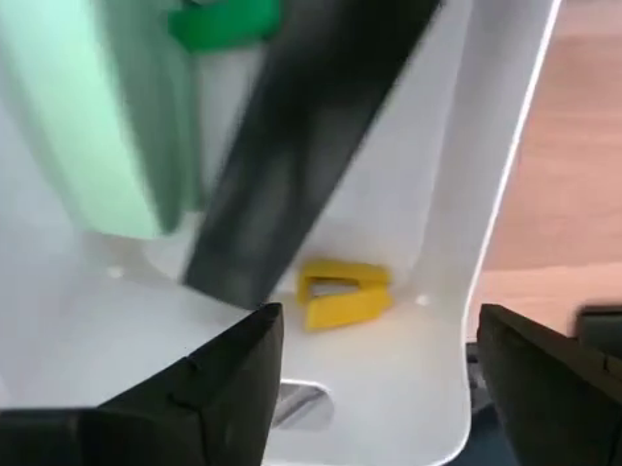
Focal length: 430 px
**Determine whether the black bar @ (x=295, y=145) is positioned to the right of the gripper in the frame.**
No

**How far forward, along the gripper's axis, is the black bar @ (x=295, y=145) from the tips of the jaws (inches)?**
1.0in

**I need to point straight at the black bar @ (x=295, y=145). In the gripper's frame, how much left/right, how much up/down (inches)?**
Left by 0.9in, up by 1.6in

